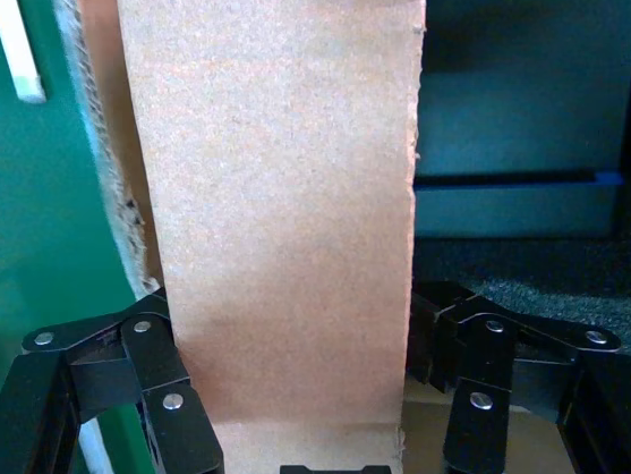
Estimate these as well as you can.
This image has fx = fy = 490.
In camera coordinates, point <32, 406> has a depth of 0.089m.
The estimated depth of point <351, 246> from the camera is 0.110m.
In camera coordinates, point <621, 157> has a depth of 0.369m.
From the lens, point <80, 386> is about 0.110m away.
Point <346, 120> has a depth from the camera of 0.101m.
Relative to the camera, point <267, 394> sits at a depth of 0.122m.
